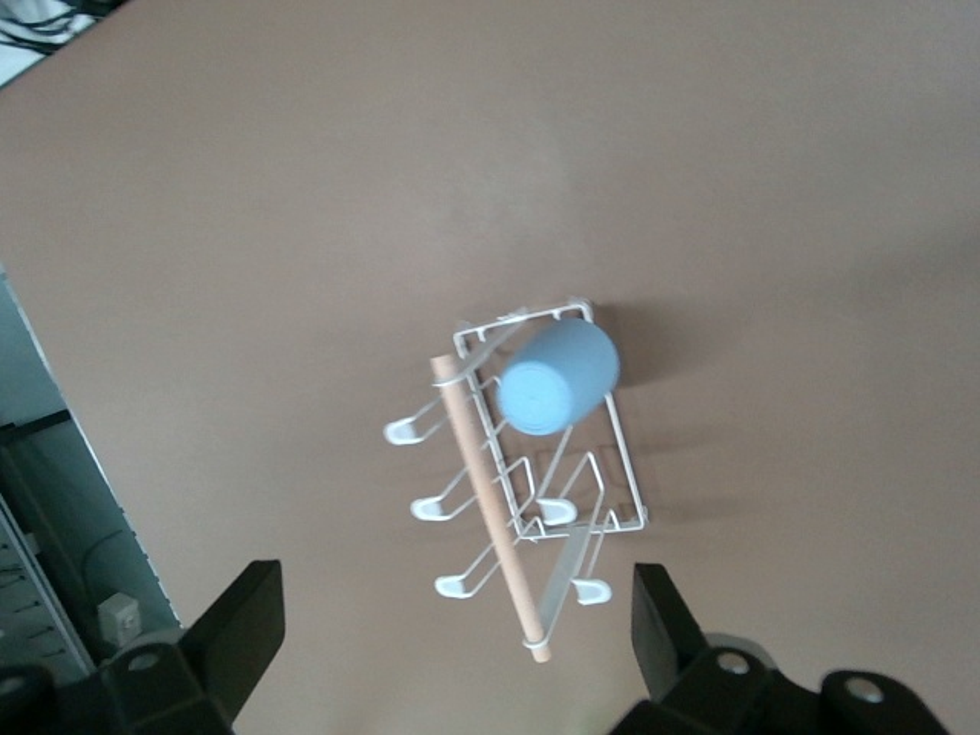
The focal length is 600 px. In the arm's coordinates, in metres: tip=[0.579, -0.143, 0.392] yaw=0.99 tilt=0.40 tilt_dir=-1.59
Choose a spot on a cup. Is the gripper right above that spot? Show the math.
Cup: pixel (556, 380)
Where the gripper would land: (635, 316)
Error right in the picture ≈ -0.032 m
Error up in the picture ≈ -0.014 m
Picture right, in the arm's axes = (cos(yaw), sin(yaw)) = (cos(0.99), sin(0.99)) = (0.549, 0.836)
Picture up, in the arm's axes = (-sin(yaw), cos(yaw)) = (-0.836, 0.549)
Move = error right × picture right + error up × picture up = -0.032 × (0.549, 0.836) + (-0.014) × (-0.836, 0.549) = (-0.006, -0.034) m
Target = tip + move = (0.579, -0.143) + (-0.006, -0.034) = (0.573, -0.177) m
Length of the move = √((-0.006)² + (-0.034)²) = 0.035 m
Lined up (within 0.02 m)? 0.035 ≥ 0.02, so no
